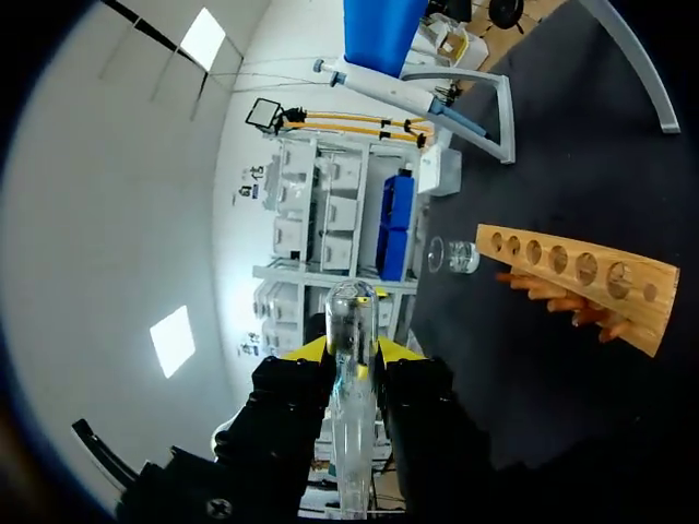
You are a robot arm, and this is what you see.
Prompt: camera to the spot at (263, 119) distance pls
(in m) Number only.
Response: 1.37

Prompt: Along the viewing direction, how far away is the spot at (341, 111)? (in m) Number only.
Response: 2.10

Prompt: Give the depth of the spot at (307, 233) relative to the camera. (in m) Number only.
Response: 1.82

Prompt: Range to the spot at (249, 163)? (in m) Number only.
Response: 2.21

